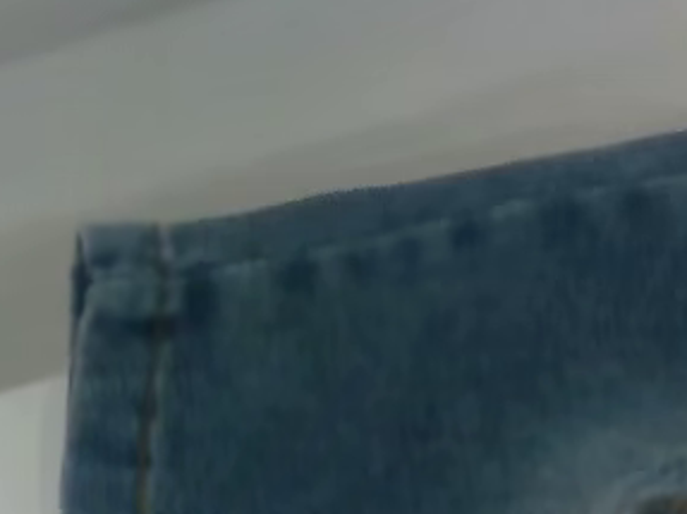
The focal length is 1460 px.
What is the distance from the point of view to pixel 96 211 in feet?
1.136

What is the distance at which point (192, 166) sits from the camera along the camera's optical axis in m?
0.354

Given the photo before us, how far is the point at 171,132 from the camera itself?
35.2cm

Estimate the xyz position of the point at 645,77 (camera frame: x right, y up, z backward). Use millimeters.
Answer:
(72, 43, -368)

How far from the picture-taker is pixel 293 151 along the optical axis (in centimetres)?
35.8

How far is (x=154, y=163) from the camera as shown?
0.353m

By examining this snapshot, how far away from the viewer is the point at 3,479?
1.012ft

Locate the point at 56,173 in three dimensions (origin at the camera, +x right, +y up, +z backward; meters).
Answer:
(-0.069, 0.020, -0.350)

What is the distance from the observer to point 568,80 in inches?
14.50

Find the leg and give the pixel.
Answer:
[149,462]

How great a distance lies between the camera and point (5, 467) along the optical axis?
0.310 meters
